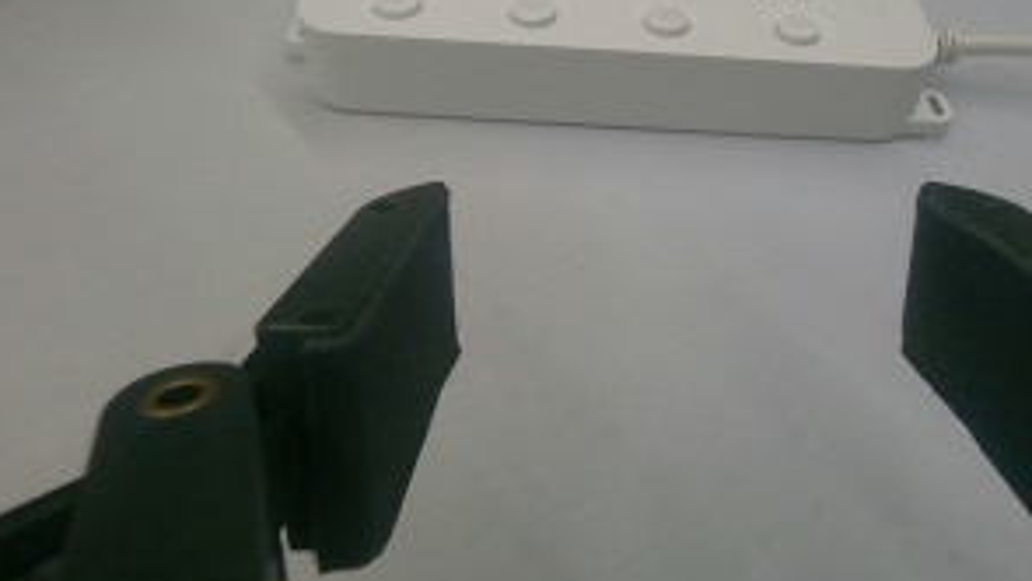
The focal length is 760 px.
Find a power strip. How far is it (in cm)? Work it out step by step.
Position in the image: (460, 22)
Endpoints: (300, 12), (935, 54)
Span in the image = √((935 − 300)² + (54 − 12)²) = 636 px
Physical span ≈ 19.6 cm
Depth = focal length × physical span ÷ span in the image = 760 × 19.6 ÷ 636 = 23.4 cm
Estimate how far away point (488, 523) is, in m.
0.161
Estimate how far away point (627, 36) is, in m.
0.233
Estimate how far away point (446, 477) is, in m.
0.167
